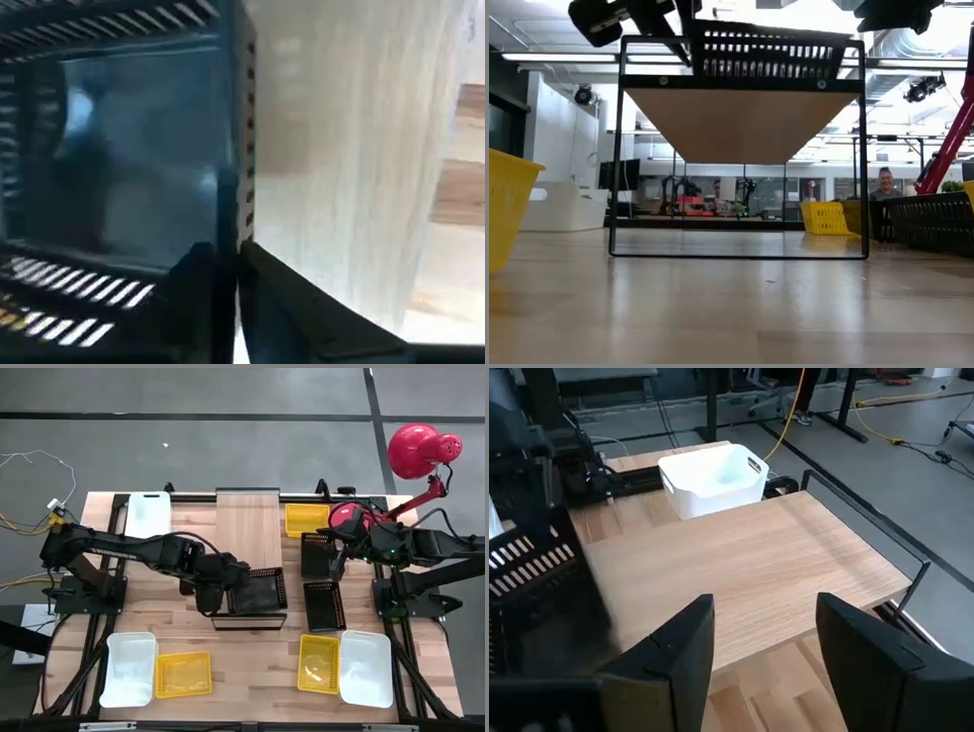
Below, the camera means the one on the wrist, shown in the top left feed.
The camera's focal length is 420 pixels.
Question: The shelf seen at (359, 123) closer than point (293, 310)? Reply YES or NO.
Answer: NO

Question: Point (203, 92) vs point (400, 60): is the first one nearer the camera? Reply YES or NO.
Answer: YES

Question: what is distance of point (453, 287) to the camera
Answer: 29.8 cm

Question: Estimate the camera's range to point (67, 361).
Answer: 3.2 cm

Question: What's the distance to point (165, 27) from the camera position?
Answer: 16.6 cm

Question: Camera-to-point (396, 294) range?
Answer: 31.3 cm

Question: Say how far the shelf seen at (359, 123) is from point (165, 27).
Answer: 15.7 cm

